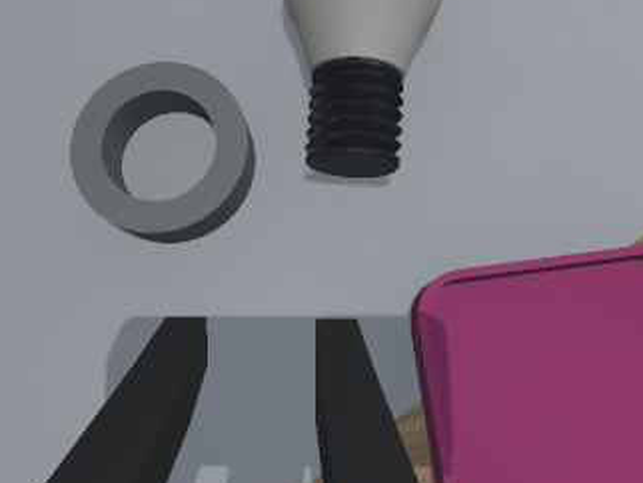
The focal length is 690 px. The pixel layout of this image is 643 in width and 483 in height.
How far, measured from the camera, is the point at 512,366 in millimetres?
193

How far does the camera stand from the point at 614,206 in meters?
0.202

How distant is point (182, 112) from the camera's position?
0.686ft

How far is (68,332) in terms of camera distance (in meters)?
0.200

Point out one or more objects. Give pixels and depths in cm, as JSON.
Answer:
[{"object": "bulb", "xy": [360, 24], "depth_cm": 17.1}, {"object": "tray", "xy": [604, 452], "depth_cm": 18.9}]

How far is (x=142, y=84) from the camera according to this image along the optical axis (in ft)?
0.626

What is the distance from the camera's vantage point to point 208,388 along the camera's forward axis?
0.197 meters

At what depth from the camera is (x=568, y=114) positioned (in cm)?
20.6
